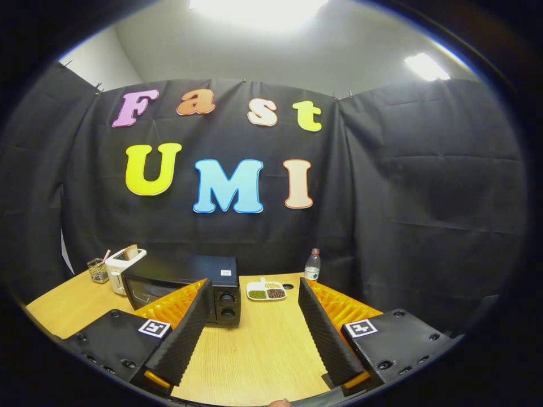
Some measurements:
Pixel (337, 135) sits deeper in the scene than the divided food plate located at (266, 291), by 50.1 cm.
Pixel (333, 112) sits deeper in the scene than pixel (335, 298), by 104.2 cm.
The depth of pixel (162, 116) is 83.8 cm.
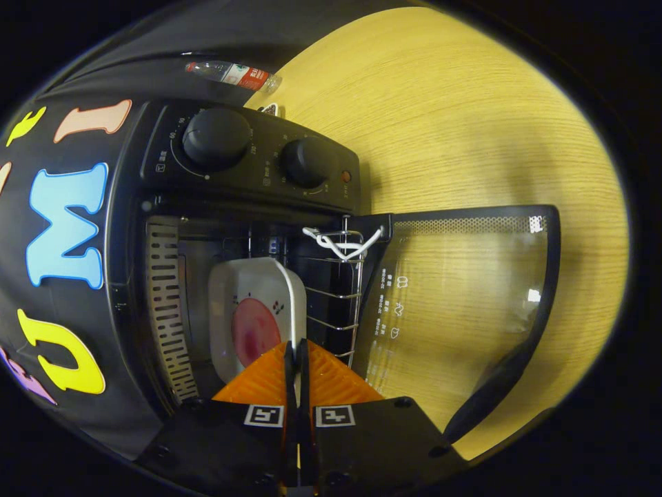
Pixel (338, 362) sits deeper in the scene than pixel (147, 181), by 3.7 cm.
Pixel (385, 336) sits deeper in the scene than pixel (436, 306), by 2.7 cm.
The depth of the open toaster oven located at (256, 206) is 11.9 cm.
